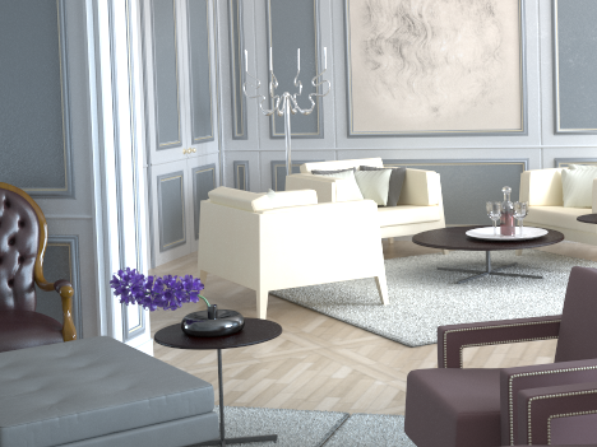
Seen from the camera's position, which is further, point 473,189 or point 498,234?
point 473,189

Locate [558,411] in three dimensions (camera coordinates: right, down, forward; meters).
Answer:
(0.60, 0.44, 2.63)

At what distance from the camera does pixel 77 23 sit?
181 inches

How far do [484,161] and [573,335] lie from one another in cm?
460

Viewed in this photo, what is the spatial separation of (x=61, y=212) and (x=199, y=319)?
1289 mm

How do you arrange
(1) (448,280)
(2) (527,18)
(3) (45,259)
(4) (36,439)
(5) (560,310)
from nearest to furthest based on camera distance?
(4) (36,439), (3) (45,259), (5) (560,310), (1) (448,280), (2) (527,18)

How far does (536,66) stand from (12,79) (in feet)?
13.2

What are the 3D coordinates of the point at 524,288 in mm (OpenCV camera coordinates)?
(1228, 352, 6110)

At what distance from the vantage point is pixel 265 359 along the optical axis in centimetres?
491

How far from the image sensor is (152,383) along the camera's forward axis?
10.7 ft

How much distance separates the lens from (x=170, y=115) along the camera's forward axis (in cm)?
755

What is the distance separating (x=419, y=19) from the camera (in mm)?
7787

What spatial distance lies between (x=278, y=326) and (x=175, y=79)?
4.14m

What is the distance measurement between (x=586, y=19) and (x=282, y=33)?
7.10 feet

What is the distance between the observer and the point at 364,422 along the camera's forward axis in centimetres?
395

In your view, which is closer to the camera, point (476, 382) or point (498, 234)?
point (476, 382)

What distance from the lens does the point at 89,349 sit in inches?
145

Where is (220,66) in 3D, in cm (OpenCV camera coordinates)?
(-58, -116, 831)

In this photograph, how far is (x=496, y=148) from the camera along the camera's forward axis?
25.4 ft

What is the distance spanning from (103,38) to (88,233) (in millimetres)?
798

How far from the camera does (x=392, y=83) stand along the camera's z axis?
791 centimetres

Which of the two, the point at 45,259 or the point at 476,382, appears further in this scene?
the point at 45,259

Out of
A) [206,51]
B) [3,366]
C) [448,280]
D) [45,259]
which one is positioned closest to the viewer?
[3,366]
